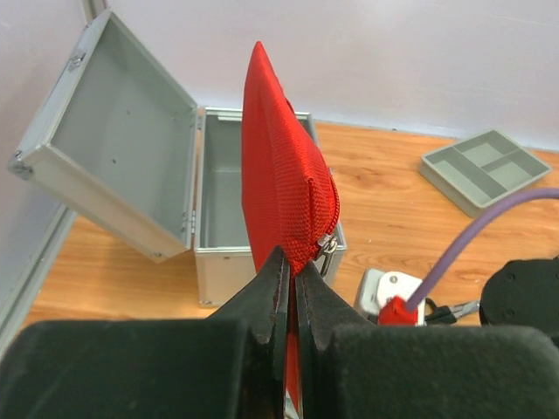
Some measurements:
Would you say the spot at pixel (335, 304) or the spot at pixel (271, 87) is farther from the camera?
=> the spot at pixel (271, 87)
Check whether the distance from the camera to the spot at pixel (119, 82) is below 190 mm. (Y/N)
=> N
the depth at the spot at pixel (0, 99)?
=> about 444 mm
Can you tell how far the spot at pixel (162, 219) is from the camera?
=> about 391 mm
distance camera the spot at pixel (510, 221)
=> about 631 mm
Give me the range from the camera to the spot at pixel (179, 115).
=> about 528 mm
